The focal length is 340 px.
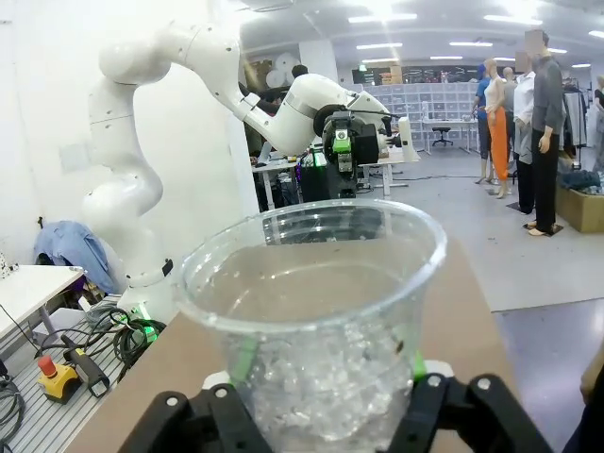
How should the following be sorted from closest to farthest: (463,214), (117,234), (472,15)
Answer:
(117,234) → (463,214) → (472,15)

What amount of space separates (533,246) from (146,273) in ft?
9.058

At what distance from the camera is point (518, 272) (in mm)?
2070

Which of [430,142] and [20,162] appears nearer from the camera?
[20,162]

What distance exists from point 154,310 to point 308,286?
2.457 ft

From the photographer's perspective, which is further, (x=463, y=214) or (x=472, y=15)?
(x=472, y=15)

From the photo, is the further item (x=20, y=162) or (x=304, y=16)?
(x=304, y=16)

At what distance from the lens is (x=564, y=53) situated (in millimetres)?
4002

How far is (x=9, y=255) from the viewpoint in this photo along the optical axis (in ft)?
6.686

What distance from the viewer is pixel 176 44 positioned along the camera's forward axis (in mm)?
582

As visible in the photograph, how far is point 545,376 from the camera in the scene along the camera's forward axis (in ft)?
3.976

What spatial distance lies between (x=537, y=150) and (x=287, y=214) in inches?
120.95

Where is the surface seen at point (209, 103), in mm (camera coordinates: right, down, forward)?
(-458, -708, 1688)

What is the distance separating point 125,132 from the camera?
0.670m

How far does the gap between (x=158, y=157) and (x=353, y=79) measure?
4.187 m

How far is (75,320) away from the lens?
4.435ft

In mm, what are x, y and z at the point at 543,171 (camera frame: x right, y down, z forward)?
(2091, -559, 2344)

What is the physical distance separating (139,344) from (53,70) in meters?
2.204

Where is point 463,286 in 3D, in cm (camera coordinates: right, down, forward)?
(30.0, 8.7, 56.0)

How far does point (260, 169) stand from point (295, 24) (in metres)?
2.948

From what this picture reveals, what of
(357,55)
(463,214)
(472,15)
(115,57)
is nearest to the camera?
(115,57)

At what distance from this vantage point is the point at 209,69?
0.624 meters

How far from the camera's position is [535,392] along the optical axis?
1152mm
